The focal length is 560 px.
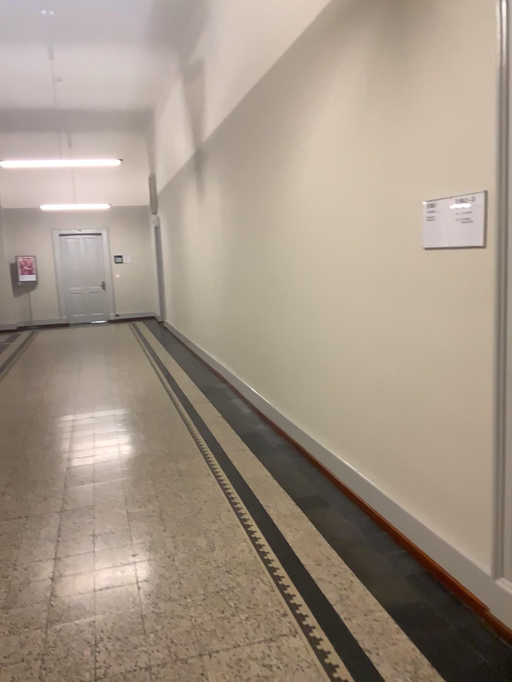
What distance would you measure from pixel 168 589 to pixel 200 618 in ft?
0.91

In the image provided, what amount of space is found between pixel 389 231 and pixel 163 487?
2.25 metres

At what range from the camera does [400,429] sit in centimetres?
296

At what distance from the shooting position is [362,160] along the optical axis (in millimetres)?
3135

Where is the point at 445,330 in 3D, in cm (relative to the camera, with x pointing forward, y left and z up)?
(251, -85, 1)

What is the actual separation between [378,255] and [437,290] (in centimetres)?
56

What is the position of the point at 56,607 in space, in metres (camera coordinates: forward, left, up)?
(2.54, 0.89, -1.23)

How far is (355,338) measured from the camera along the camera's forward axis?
11.1 feet

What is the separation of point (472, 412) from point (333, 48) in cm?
233

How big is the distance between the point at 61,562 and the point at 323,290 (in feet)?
7.37

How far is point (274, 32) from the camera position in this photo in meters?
4.20

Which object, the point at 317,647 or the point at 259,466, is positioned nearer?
the point at 317,647

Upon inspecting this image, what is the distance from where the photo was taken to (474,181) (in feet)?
7.29

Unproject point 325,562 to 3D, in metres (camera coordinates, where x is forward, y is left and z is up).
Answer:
(2.82, -0.35, -1.14)

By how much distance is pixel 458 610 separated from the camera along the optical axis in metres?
2.39

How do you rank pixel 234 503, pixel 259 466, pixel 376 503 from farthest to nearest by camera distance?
1. pixel 259 466
2. pixel 234 503
3. pixel 376 503

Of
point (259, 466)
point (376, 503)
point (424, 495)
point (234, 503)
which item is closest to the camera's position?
point (424, 495)

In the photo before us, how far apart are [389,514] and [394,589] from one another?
0.56 meters

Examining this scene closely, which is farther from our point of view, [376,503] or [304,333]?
[304,333]

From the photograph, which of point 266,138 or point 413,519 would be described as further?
point 266,138

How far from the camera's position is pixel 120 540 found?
10.2 ft

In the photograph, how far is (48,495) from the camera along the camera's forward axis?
3770 millimetres

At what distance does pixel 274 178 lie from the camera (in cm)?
462
